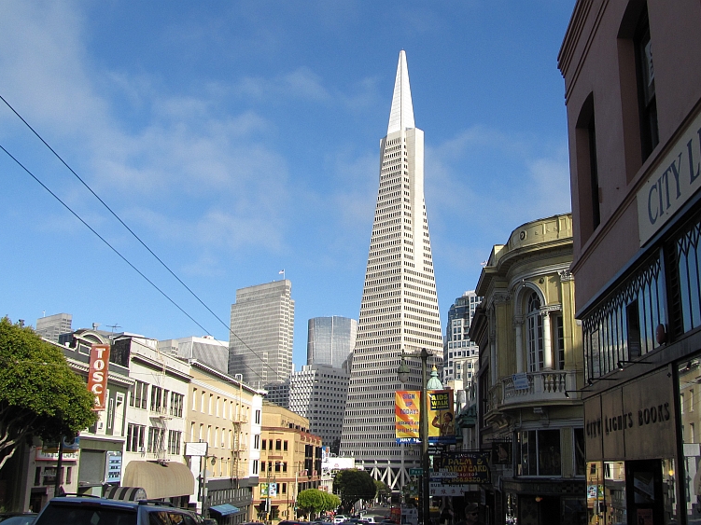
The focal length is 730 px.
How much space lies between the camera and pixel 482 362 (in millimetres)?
46411

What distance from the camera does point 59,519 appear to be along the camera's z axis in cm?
938

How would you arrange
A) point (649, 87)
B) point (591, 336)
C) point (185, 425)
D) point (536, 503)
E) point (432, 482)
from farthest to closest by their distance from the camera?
point (185, 425)
point (432, 482)
point (536, 503)
point (591, 336)
point (649, 87)

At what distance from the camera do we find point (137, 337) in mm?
45156

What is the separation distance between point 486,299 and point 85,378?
20.2 meters

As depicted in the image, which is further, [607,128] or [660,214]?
[607,128]

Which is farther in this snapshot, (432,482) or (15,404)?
(432,482)

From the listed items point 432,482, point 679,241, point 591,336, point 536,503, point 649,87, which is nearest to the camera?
point 679,241

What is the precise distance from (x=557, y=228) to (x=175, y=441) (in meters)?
31.4

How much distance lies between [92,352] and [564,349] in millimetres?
22633

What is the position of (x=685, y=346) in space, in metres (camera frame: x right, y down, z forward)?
(4.51, 1.13, 9.55)

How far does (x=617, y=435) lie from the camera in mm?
12778

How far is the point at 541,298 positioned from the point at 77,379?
1852 centimetres

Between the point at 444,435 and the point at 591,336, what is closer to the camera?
the point at 591,336

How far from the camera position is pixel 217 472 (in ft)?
183

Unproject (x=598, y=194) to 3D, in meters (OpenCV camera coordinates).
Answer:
(5.37, -1.47, 15.44)

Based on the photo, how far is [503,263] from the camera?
97.5 feet

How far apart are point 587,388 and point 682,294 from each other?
6.61 meters

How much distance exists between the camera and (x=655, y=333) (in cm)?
1089

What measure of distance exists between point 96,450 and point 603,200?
3217cm

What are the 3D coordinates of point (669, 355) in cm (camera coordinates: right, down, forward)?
(457, 134, 1016)

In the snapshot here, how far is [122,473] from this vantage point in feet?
134

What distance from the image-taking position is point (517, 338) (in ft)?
92.6
